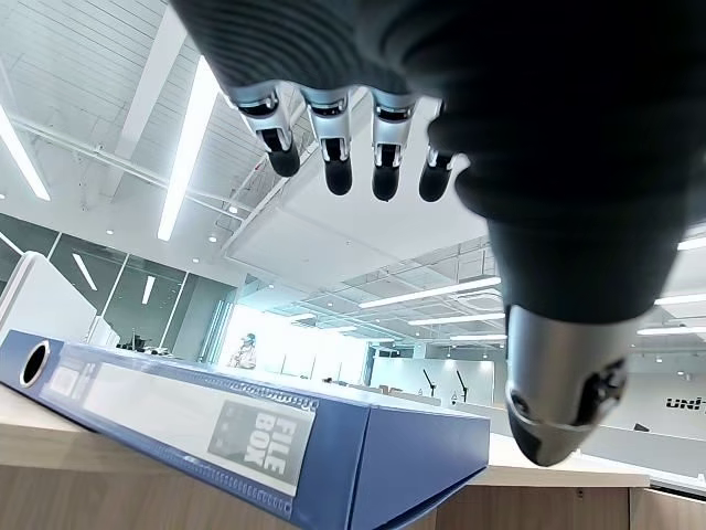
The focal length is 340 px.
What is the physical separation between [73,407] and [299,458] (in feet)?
0.485

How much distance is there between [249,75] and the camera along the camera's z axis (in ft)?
0.283

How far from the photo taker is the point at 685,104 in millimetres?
46

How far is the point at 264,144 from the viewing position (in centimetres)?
15.7

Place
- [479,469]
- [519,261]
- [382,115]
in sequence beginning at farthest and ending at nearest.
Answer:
1. [479,469]
2. [382,115]
3. [519,261]

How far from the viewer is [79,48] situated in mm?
1890

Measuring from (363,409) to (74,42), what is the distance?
2.689 meters

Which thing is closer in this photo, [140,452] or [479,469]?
[140,452]

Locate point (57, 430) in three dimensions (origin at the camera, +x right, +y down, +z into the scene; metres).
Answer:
(-0.142, 0.069, 0.163)

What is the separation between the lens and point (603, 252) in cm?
5.8

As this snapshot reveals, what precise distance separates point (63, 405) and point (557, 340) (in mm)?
241

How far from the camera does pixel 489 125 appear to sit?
0.054m

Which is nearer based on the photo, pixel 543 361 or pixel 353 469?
pixel 543 361

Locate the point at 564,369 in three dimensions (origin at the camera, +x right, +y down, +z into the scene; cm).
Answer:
(4.2, 1.7, 7.2)

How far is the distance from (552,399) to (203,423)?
0.423 ft

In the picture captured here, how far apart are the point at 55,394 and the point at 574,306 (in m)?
0.260

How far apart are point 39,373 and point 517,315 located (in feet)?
0.926

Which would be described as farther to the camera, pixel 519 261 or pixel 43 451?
pixel 43 451

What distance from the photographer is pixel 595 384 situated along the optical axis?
72 mm

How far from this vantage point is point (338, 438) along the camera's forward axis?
0.116 metres

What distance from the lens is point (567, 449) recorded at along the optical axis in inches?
3.43

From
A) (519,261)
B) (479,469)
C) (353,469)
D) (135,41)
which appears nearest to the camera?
(519,261)

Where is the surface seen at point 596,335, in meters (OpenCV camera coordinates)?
(0.045, 0.010, 0.066)
